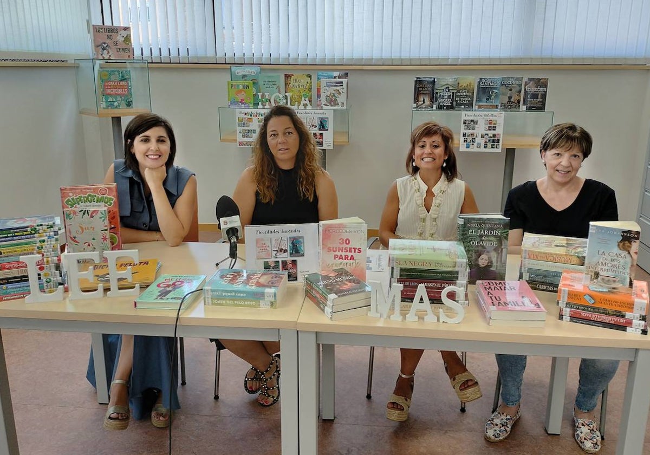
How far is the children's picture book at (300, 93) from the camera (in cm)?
438.3
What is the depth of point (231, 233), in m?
2.053
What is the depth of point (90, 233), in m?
1.978
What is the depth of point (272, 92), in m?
4.359
